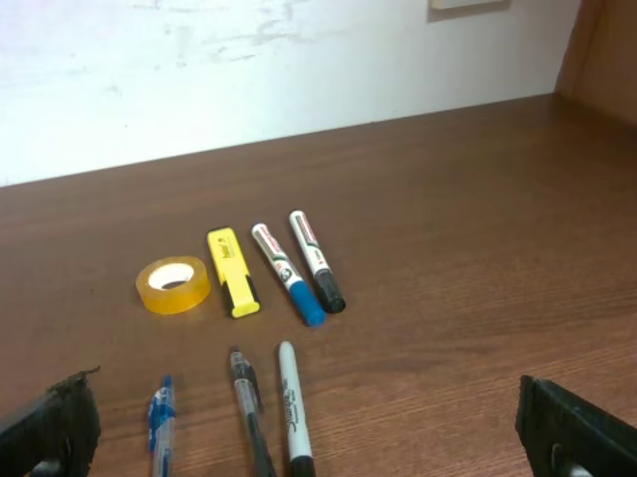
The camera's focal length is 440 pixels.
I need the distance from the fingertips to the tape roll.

~30.1 cm

